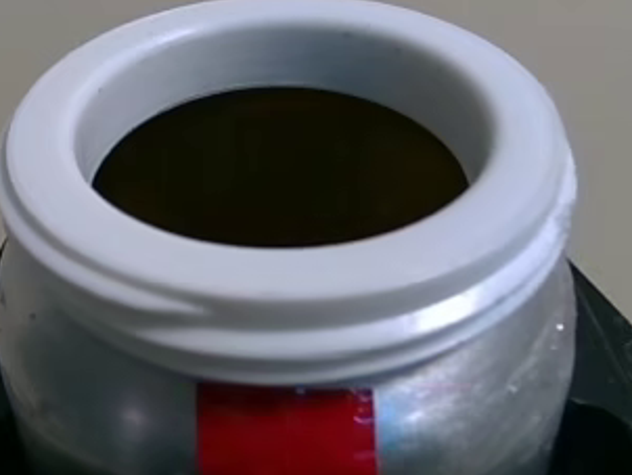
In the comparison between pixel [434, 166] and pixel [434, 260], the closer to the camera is pixel [434, 260].
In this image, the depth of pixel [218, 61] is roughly 9.4 cm.
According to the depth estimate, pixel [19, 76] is 24.3 cm from the camera.
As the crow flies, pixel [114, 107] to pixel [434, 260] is 4.0 cm.
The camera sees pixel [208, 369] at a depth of 6.8 cm.
